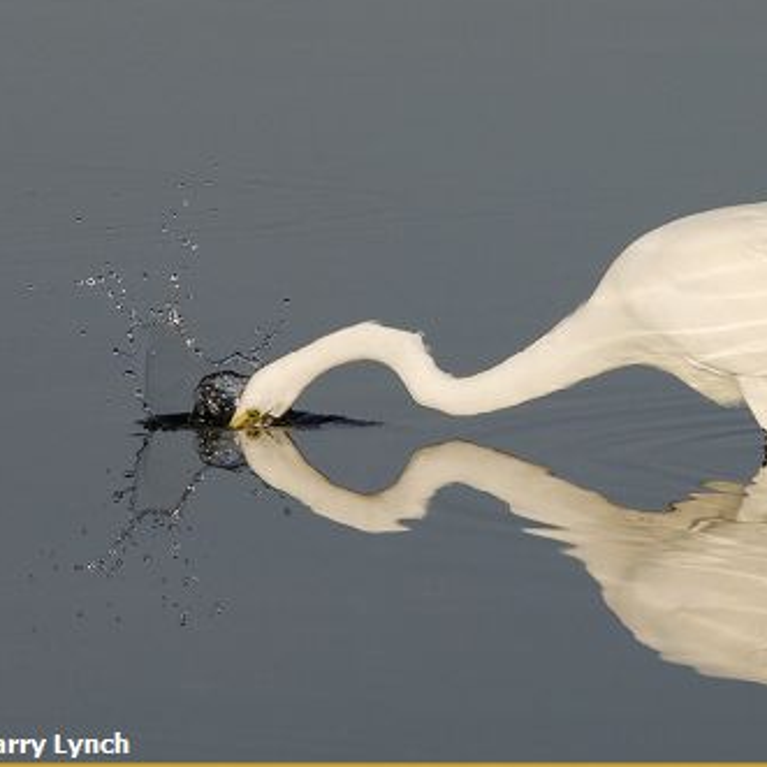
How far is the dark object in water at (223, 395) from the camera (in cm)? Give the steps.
Endpoints: (227, 370), (205, 426)
Physical size ≈ 30.9 cm
Apparent size = √((227 − 205)² + (426 − 370)²) = 60 px
Focal length ≈ 3140 px
Depth = focal length × physical size / apparent size = 3140 × 30.9 / 60 = 1617.1 cm
